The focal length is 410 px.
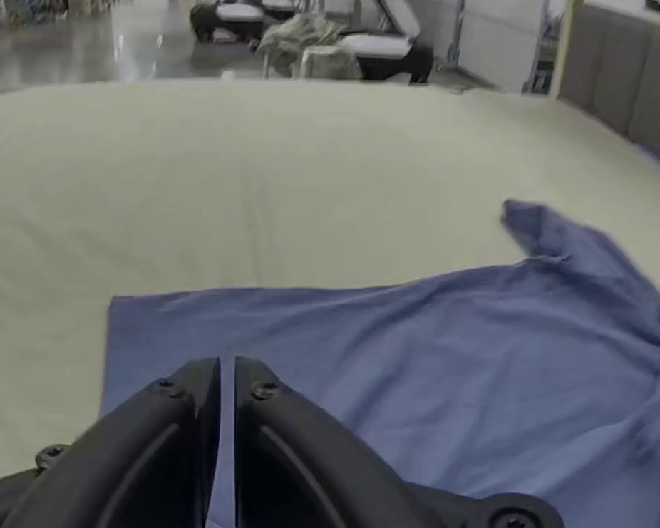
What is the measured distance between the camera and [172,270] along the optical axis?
0.372 meters

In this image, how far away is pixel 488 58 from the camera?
9.632 ft

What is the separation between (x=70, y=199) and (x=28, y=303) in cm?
18.5

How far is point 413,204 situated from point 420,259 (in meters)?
0.116

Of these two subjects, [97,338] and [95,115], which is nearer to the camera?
[97,338]

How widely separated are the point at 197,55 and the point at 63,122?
2.937 metres

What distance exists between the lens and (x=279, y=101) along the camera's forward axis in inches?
31.95

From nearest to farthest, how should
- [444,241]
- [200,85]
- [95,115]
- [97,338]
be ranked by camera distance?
1. [97,338]
2. [444,241]
3. [95,115]
4. [200,85]

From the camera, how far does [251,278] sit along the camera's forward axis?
38.5 centimetres

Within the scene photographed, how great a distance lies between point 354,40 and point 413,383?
255.1 cm

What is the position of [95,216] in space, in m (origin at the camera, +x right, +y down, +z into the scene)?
(-0.270, -0.048, 0.413)

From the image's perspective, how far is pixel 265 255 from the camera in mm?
413

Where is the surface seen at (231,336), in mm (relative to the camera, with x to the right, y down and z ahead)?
(-78, 61, 324)

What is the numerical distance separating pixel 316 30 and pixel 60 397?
1535 millimetres

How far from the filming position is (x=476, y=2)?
2.842 metres

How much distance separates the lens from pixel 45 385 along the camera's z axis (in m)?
0.250

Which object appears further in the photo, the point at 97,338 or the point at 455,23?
the point at 455,23

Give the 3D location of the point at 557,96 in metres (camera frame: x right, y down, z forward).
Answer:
(0.830, -0.524, 1.222)

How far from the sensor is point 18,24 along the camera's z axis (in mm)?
4245

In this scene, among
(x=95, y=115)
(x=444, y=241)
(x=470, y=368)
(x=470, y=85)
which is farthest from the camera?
(x=470, y=85)

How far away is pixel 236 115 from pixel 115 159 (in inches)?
10.70

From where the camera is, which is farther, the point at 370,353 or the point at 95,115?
the point at 95,115

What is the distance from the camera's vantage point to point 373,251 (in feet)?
1.468
